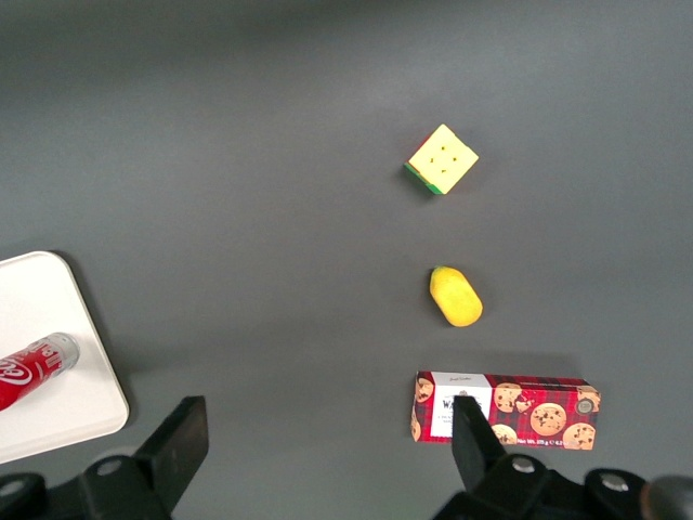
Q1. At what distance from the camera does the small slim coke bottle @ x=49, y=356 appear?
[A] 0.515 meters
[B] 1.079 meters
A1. A

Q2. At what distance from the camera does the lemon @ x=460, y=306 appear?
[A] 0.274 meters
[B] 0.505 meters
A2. B

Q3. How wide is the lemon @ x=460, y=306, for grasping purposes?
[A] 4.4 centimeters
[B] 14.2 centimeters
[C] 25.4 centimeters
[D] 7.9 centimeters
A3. A

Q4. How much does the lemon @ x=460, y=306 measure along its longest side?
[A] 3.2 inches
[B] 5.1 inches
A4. A

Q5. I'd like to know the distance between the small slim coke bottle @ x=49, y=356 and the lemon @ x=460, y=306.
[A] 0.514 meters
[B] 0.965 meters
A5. A

